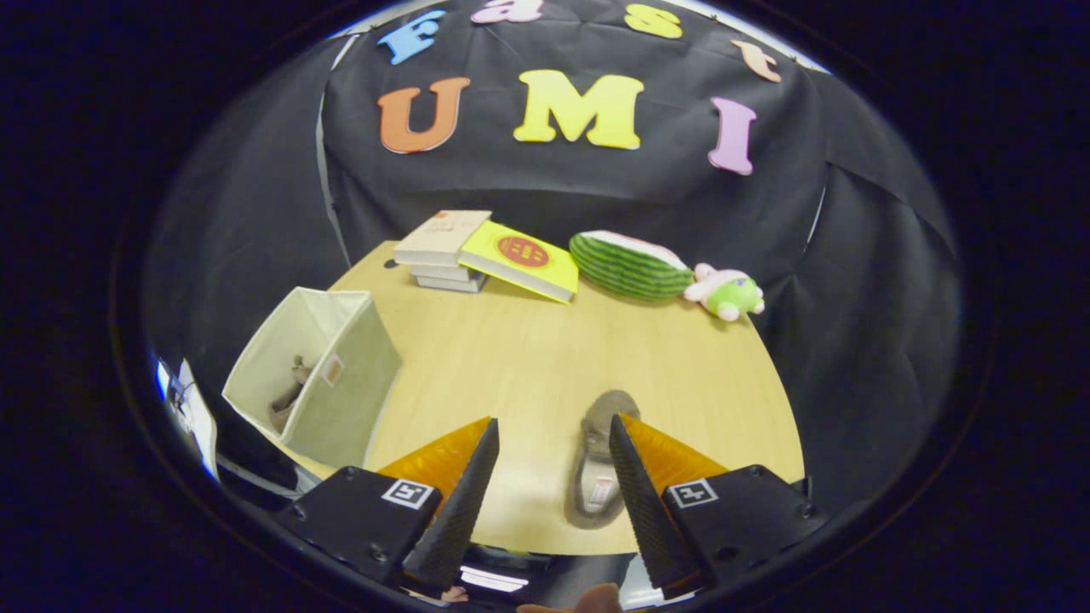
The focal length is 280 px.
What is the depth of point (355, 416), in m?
0.288
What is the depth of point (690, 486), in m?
0.063
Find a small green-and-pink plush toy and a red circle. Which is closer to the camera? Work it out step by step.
Small green-and-pink plush toy: pixel (725, 290), depth ≈ 54.0 cm
Red circle: pixel (520, 249), depth ≈ 62.1 cm
Depths: 54.0 < 62.1
Closer: small green-and-pink plush toy
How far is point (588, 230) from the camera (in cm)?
78.6
